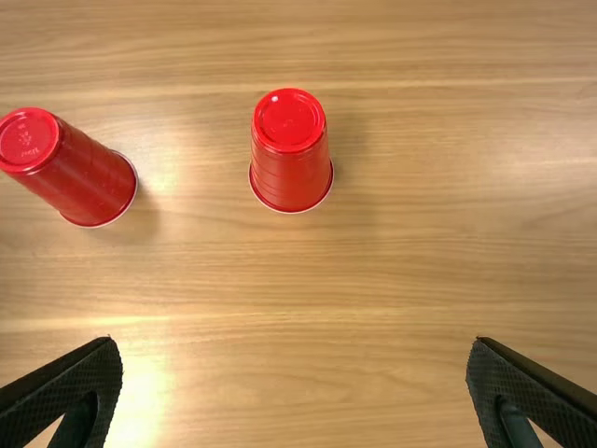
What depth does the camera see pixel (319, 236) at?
39.4 cm
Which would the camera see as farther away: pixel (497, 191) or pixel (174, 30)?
pixel (174, 30)
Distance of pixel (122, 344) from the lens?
36.7 cm
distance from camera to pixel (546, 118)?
42.8 cm
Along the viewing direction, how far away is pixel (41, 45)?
46.6 cm
